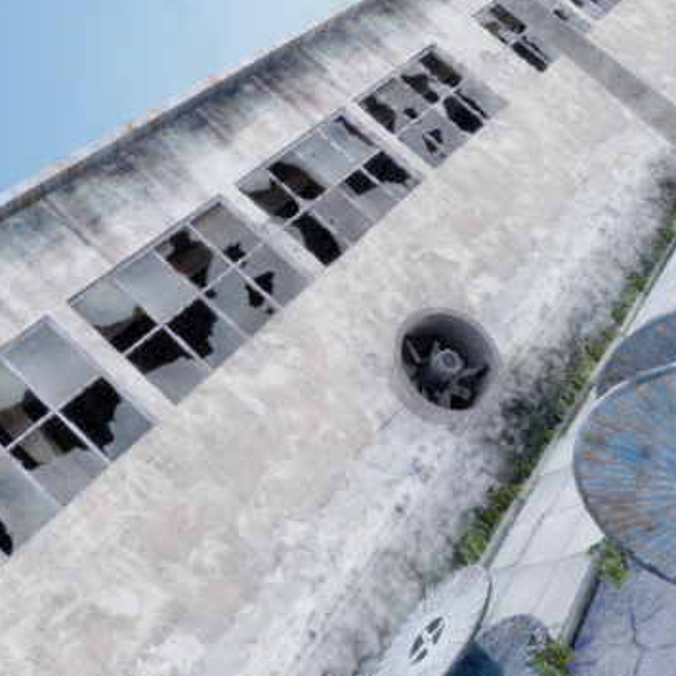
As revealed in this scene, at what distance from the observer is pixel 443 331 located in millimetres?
12287

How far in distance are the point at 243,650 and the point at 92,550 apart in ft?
8.52

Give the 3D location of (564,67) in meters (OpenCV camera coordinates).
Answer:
(6.53, -7.85, 17.54)

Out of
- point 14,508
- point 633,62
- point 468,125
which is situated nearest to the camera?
point 633,62

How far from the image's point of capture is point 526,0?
33.2 ft

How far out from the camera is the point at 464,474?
11109 millimetres

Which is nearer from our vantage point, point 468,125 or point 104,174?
point 104,174

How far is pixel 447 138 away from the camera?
132 ft

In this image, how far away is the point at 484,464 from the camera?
37.1ft

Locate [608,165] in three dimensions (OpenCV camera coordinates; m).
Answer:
(7.15, -4.62, 16.18)

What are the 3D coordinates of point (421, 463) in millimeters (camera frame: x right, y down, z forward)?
(1469, 2198, 10952)

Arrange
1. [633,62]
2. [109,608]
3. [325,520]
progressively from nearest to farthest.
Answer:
1. [109,608]
2. [325,520]
3. [633,62]

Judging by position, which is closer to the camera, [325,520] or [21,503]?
[325,520]

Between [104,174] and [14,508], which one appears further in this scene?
[14,508]

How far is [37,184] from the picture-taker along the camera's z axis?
10.6 metres

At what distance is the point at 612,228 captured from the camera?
15146mm

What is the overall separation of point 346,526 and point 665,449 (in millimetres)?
6628

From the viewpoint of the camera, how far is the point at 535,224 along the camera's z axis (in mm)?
14408

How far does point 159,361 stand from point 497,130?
15.9m

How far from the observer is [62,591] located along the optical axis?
8533mm

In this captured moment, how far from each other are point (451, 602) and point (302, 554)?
3027 millimetres

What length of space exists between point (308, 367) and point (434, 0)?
12193 mm

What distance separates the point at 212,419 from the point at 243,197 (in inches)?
185
